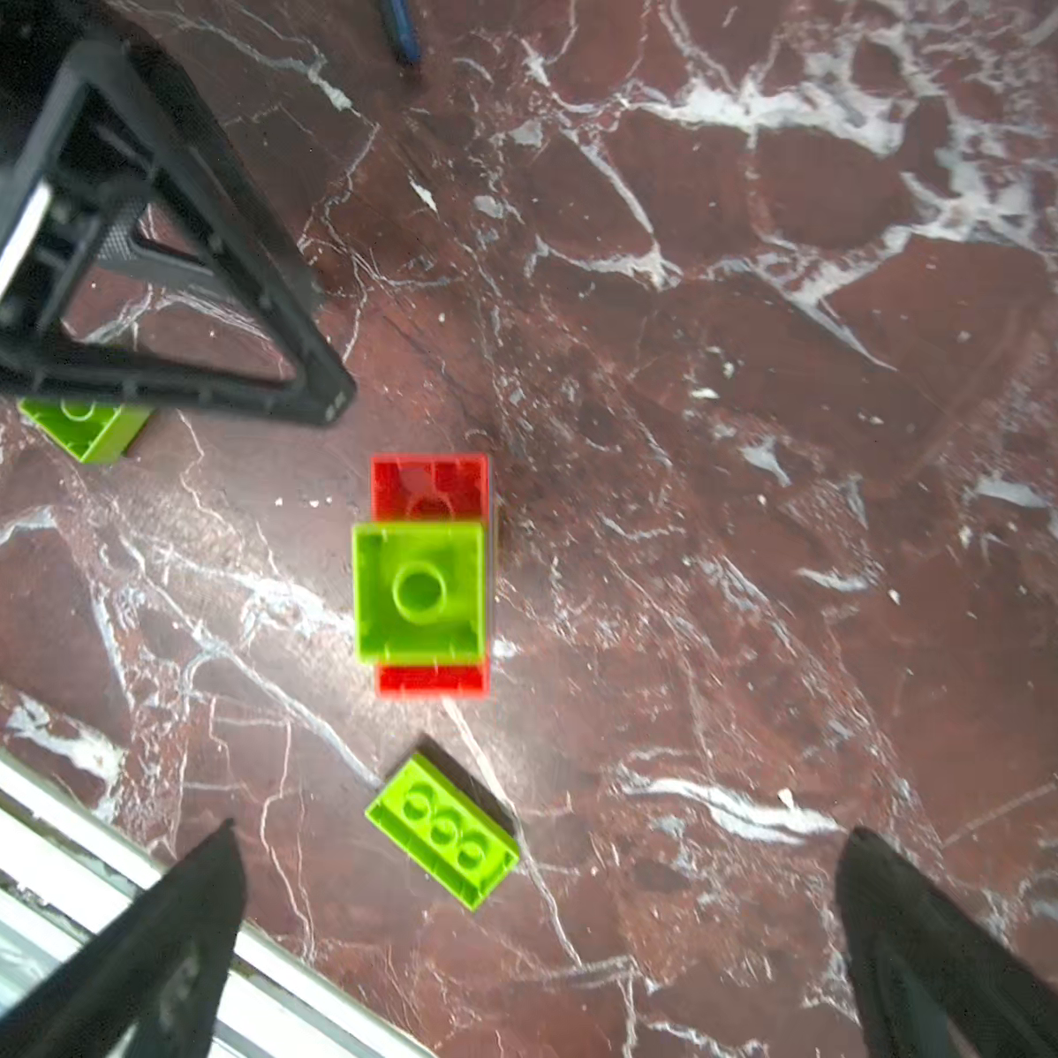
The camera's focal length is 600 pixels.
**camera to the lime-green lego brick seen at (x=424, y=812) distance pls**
267 millimeters

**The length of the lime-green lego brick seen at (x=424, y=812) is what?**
65 millimeters

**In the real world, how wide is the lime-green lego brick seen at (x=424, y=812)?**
37 millimeters

